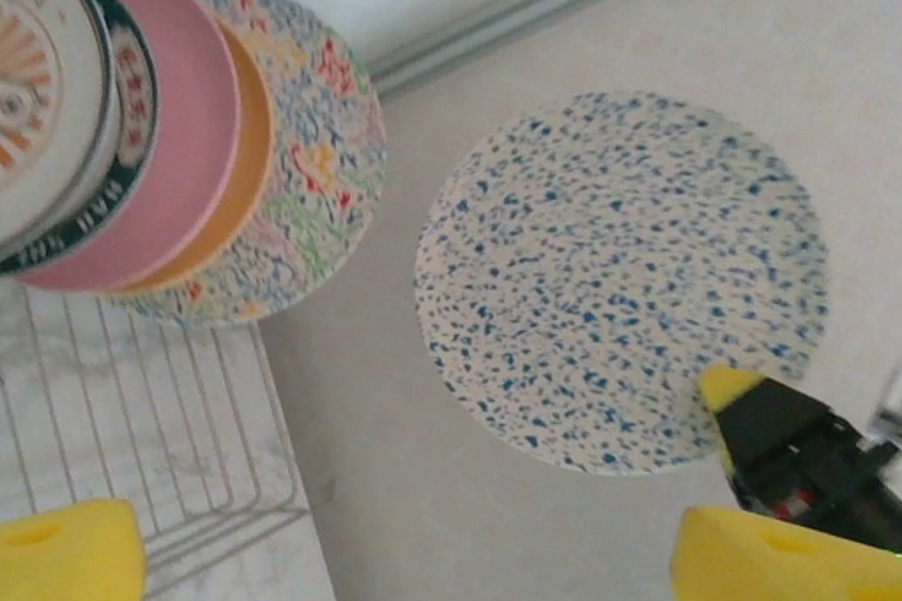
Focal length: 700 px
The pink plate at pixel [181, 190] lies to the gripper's left.
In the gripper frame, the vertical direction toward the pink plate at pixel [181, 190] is down.
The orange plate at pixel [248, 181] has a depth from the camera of 412 millimeters.
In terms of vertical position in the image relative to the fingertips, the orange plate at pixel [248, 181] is further up.
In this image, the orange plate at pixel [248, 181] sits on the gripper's left.
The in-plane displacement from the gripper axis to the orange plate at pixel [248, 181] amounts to 98 millimeters to the left and 56 millimeters down.
